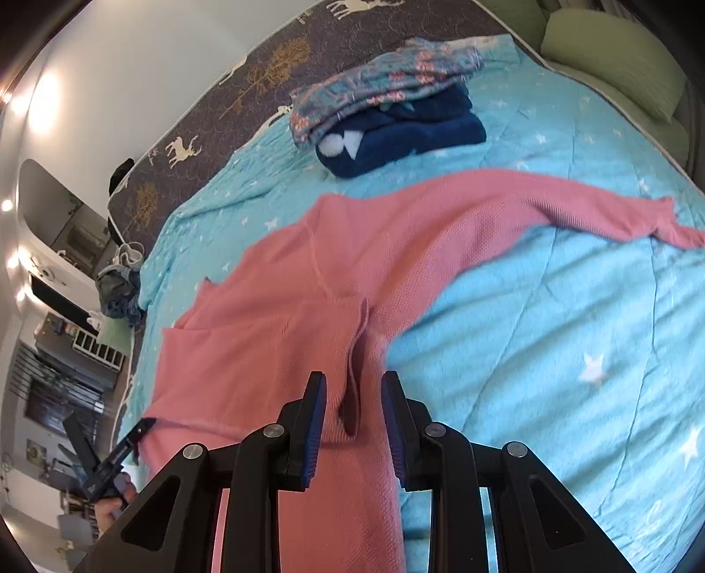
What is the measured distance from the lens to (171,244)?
89.2 centimetres

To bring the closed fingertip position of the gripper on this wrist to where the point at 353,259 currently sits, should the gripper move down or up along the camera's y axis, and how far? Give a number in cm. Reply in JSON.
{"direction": "up", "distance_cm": 7.4}

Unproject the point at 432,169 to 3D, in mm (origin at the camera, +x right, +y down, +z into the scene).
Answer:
(76, -137, 233)

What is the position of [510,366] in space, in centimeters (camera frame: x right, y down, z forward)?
(8.1, 2.9, 12.3)

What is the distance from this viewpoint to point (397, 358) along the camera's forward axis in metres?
0.151

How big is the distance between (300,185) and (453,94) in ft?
0.808

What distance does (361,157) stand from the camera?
263 millimetres

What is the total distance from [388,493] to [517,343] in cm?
10.1

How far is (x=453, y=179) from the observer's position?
191mm

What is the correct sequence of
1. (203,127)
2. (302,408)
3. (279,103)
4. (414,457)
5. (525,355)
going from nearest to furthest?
(414,457), (302,408), (525,355), (279,103), (203,127)

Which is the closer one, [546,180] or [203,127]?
[546,180]

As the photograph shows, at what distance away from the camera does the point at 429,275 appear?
0.504ft

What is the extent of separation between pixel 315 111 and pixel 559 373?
0.939ft

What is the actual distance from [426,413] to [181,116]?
1473mm

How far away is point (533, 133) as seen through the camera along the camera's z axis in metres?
0.227

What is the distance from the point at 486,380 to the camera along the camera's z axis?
0.125 meters

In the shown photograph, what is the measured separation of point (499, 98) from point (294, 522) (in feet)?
1.892

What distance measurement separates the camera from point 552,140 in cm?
21.1

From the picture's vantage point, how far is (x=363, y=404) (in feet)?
0.436

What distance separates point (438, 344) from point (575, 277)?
10.1 centimetres

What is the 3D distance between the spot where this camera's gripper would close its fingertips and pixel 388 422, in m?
0.039

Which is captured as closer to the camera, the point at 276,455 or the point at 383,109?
the point at 276,455

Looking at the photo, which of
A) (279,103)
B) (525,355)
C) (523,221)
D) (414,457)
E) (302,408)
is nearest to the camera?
(414,457)

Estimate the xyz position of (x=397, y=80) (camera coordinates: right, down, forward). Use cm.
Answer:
(4.0, -21.8, 18.7)

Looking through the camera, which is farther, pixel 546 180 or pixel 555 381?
pixel 546 180

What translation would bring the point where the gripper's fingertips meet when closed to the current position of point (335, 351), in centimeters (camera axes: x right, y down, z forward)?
(-1.1, -1.4, 1.7)

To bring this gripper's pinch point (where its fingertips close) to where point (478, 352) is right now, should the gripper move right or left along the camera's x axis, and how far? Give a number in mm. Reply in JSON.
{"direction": "right", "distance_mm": 65}
